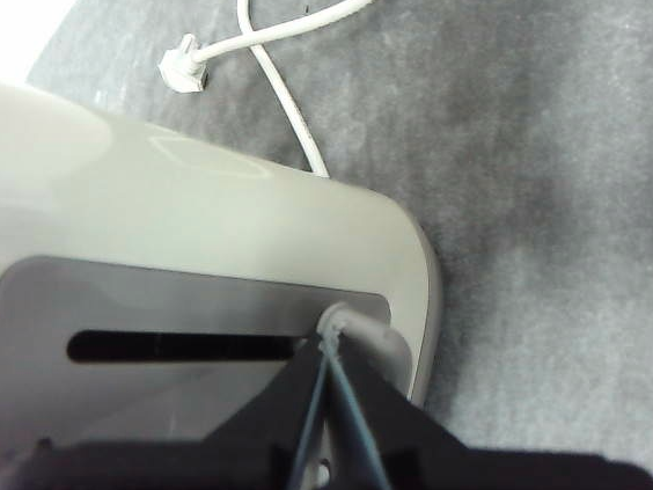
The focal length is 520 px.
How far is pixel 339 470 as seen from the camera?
110 millimetres

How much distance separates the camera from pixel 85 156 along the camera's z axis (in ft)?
0.362

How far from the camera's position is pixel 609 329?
15.5cm

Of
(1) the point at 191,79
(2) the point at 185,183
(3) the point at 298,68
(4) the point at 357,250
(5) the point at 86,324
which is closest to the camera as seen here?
(5) the point at 86,324

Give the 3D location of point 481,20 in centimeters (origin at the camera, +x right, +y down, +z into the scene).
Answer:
(6.0, -8.7, 20.2)

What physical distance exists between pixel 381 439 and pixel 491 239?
121mm

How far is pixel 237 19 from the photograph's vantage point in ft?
1.191

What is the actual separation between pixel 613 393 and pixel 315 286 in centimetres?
9.4

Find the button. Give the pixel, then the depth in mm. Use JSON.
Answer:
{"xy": [359, 330], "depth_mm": 141}

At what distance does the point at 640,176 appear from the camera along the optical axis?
154 mm

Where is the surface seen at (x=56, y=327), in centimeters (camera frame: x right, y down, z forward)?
(-5.1, 1.5, 10.0)

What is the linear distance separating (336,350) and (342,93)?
6.69 inches

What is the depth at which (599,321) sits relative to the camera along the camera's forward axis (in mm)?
157

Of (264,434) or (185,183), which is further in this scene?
(185,183)

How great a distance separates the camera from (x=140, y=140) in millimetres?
124

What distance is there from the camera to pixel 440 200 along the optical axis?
0.205 m

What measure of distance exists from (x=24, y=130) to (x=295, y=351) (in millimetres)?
81

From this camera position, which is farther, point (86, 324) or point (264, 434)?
point (86, 324)
